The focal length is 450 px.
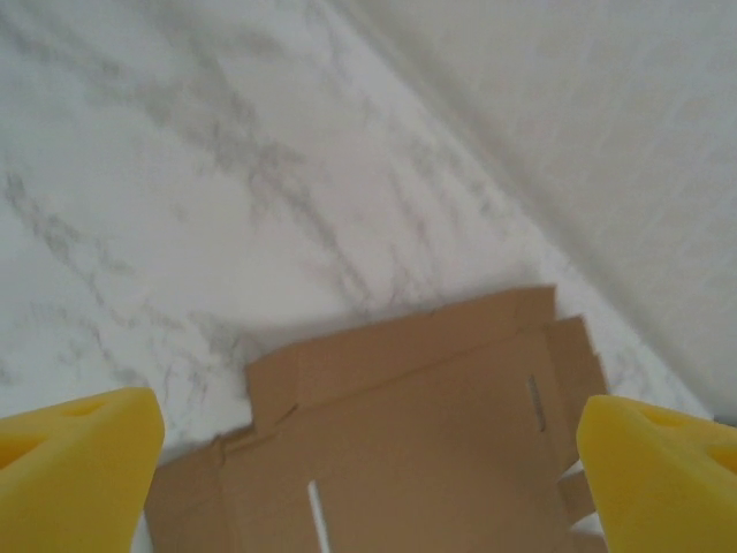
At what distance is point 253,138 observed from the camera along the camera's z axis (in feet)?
1.139

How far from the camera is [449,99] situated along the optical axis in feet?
1.665

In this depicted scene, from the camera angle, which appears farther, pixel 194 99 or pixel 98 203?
pixel 194 99

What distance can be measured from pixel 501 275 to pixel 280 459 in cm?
31.0

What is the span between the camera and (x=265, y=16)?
384 mm

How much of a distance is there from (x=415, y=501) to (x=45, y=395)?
0.267 metres

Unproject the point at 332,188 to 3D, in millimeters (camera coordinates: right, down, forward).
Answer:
(-29, -73, 382)

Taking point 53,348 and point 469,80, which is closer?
point 53,348

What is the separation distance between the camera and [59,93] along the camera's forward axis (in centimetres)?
27.1

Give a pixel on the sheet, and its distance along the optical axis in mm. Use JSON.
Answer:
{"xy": [426, 427], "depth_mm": 380}

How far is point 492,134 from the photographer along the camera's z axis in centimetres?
52.4

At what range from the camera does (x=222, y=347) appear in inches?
11.58

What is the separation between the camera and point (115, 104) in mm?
290

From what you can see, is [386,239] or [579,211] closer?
[386,239]

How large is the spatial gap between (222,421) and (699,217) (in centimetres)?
53.8

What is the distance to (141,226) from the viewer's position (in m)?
0.281

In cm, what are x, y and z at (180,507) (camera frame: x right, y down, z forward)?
(-10.7, 13.4, 25.7)

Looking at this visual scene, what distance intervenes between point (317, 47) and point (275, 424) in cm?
32.8
